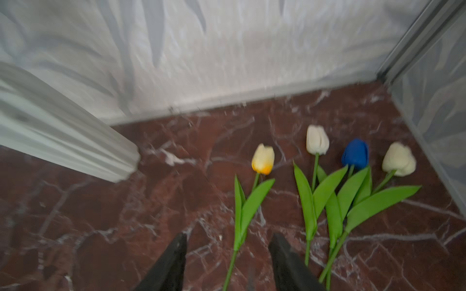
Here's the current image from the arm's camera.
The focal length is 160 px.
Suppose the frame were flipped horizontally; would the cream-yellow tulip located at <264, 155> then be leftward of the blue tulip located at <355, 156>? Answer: No.
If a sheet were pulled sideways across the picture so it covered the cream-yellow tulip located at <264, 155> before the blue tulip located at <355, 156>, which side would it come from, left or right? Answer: Left.
